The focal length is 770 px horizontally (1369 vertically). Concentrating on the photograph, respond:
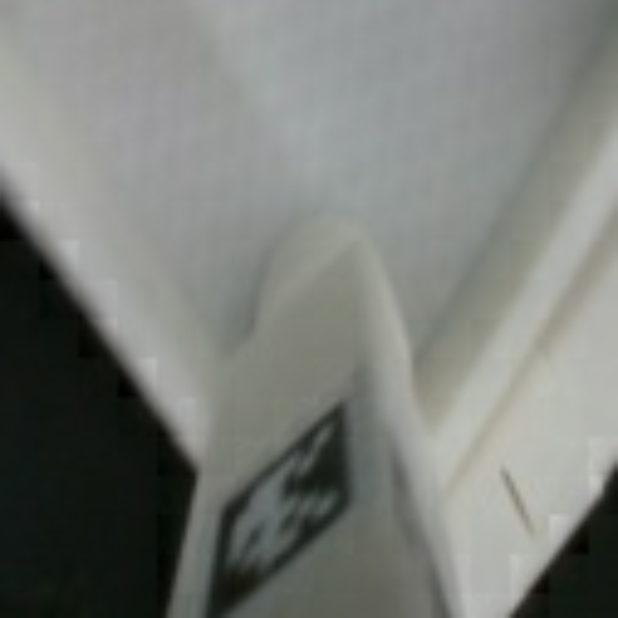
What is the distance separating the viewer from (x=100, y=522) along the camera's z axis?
18.9 cm

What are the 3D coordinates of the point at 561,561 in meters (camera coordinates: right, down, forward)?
(0.063, 0.036, 0.193)

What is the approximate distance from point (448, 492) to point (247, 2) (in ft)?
0.241

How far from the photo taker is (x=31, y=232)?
17.8cm

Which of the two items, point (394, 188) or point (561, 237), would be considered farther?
point (394, 188)

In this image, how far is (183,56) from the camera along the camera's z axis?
6.72 inches

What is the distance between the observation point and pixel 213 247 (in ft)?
0.582

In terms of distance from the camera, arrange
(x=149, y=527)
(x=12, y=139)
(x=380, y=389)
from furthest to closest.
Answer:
(x=149, y=527), (x=12, y=139), (x=380, y=389)

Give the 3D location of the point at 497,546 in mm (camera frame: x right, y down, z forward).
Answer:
(40, 28, 163)

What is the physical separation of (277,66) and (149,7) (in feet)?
0.093

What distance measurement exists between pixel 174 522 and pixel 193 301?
0.104ft

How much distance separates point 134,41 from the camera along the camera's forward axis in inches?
6.68

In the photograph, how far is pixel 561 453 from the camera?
0.159 meters

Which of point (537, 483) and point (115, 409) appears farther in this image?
point (115, 409)

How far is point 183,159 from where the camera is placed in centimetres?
17.4

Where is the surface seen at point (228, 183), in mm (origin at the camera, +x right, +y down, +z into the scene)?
(-18, -16, 175)

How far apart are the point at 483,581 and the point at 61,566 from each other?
3.90 inches

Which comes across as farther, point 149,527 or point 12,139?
point 149,527

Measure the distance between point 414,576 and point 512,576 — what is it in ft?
0.282

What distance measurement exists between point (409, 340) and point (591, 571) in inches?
2.33

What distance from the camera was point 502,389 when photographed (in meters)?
0.157

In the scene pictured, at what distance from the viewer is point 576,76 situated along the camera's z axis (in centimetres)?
17.3

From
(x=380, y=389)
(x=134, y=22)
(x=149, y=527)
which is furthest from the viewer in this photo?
(x=149, y=527)
